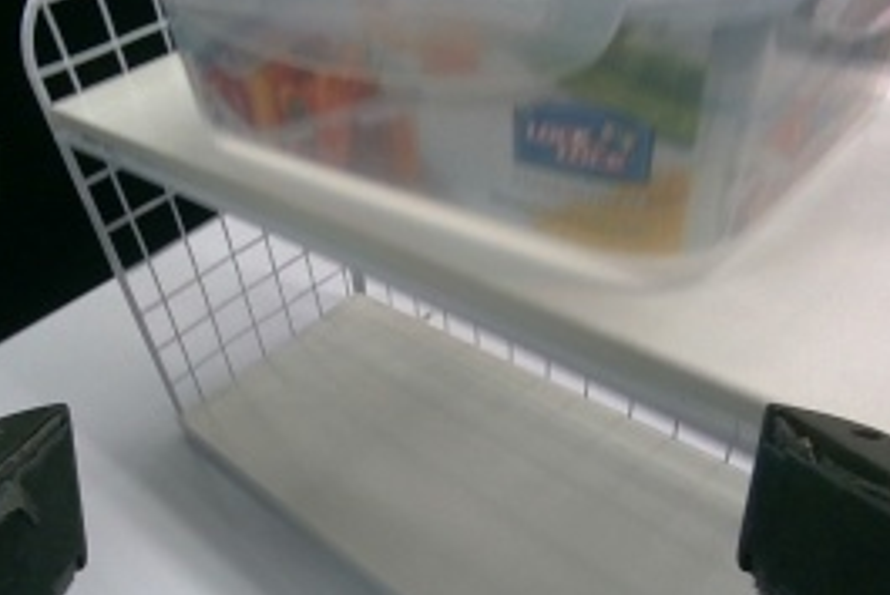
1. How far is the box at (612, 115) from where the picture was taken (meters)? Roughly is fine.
0.14 m
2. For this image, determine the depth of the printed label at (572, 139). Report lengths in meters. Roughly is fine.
0.15 m
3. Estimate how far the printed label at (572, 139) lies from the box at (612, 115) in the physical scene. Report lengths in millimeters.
10 mm
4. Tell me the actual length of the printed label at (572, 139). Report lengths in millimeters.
28 mm
